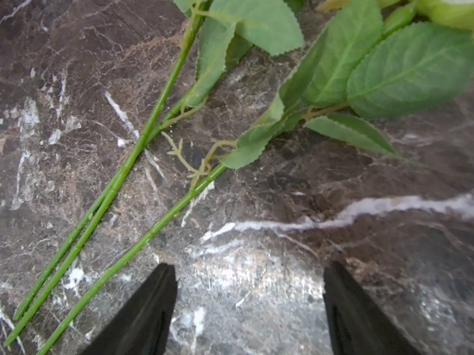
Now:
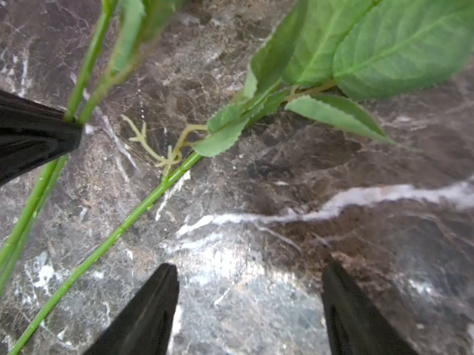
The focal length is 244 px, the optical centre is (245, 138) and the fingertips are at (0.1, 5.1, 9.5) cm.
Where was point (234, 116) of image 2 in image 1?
[262, 135]
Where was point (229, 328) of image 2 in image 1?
[250, 329]
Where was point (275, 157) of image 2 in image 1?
[293, 169]
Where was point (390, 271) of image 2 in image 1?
[401, 276]
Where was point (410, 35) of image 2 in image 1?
[415, 64]
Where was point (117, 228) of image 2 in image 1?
[145, 233]
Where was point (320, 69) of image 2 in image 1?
[335, 92]
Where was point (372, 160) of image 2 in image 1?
[382, 173]
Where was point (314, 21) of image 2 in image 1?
[330, 51]
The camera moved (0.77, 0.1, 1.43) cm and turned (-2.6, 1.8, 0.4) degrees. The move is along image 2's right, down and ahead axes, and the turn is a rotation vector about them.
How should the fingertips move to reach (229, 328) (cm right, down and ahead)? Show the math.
Same point in image 1: (250, 329)
Lens distortion: small
With the camera's turn undone = (250, 329) rotated by (2.6, -1.8, -0.4) degrees = (244, 312)
Parallax in y = 312 - 328 = -16 px
Pixels from centre = 312 - 138 = 174 px
Depth = (focal length * move down - pixels from centre * move ahead) / parallax = (244 * 0.1 - 174 * 1.43) / (-16) = (24.4 - 248.82) / (-16) = -224.42 / (-16) = 14.0 cm
Right of the camera: about -0.9 cm
Down from the camera: about 10.2 cm
From the fingertips = (right, down, depth) - fingertips = (-0.9, 10.2, 14.0) - (0.1, 5.1, 9.5) = (-1.0, 5.1, 4.5) cm
Would the fingertips close on that exact spot? no
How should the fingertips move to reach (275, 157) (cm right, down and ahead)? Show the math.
Same point in image 1: (293, 169)
Lens distortion: small
With the camera's turn undone = (293, 169) rotated by (2.6, -1.8, -0.4) degrees = (285, 157)
Parallax in x = 285 - 275 = 10 px
Pixels from centre = 285 - 245 = 40 px
Depth = (focal length * move right - pixels from centre * move ahead) / parallax = (244 * 0.77 - 40 * 1.43) / 10 = (187.88 - 57.2) / 10 = 130.68 / 10 = 13.1 cm
Right of the camera = (x - centre x) * depth / focal length = (275 - 245) * 13.1 / 244 = 1.6 cm
Down from the camera = (y - centre y) * depth / focal length = (157 - 138) * 13.1 / 244 = 1.0 cm
From the fingertips = (right, down, depth) - fingertips = (1.6, 1.0, 13.1) - (0.1, 5.1, 9.5) = (1.5, -4.1, 3.6) cm
Would the fingertips close on that exact spot? no
